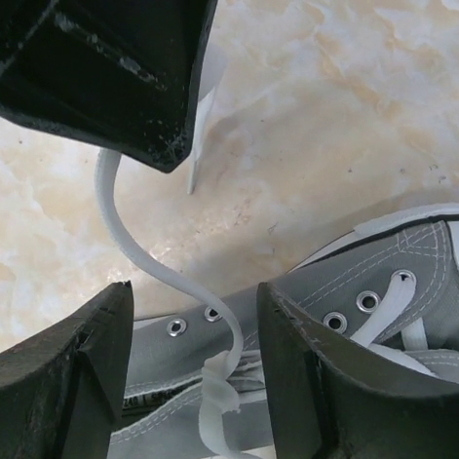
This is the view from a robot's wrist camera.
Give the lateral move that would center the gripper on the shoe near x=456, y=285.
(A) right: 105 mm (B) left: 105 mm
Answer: (A) right: 105 mm
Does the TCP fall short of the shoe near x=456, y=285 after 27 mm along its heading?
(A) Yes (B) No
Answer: (B) No
